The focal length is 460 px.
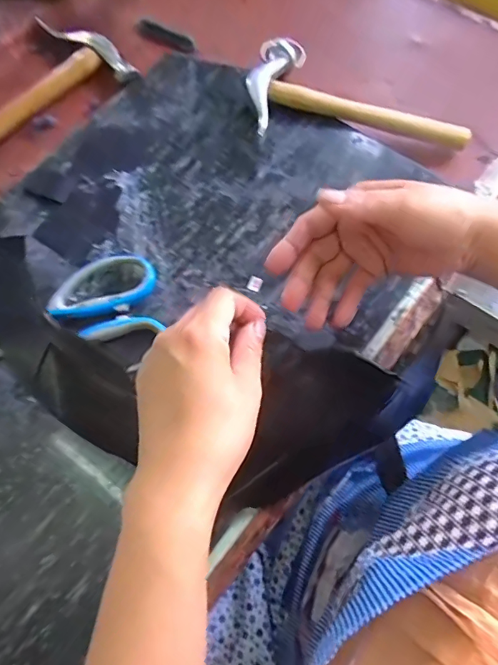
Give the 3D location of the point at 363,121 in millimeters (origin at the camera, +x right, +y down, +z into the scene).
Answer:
(111, -203, 444)

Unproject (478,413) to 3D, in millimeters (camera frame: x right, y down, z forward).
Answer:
(526, 185, 1056)

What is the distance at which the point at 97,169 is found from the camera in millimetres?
425

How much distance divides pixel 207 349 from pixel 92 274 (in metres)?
0.189

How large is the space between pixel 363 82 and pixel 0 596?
568mm

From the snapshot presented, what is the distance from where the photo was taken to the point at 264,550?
457mm

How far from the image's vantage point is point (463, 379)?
1.087 m

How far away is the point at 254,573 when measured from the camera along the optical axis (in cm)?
42.2

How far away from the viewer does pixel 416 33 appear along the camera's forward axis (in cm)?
49.8

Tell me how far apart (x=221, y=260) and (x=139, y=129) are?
16.1 centimetres

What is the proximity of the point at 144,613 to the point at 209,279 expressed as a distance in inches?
9.94

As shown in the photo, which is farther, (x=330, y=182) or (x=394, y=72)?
(x=394, y=72)

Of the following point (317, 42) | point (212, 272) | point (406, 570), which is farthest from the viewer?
point (317, 42)

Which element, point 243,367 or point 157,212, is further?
point 157,212

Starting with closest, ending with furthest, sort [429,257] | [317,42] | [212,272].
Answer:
[429,257]
[212,272]
[317,42]

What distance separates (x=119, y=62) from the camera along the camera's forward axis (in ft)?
1.497

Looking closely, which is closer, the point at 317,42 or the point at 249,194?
the point at 249,194

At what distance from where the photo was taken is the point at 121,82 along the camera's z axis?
45.6cm

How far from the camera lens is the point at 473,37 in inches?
19.80

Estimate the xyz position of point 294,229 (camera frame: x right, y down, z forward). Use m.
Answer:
(0.031, -0.070, 0.313)

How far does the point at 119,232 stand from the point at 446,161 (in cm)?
32.1

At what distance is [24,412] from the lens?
0.352 m

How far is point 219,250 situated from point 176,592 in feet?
0.892
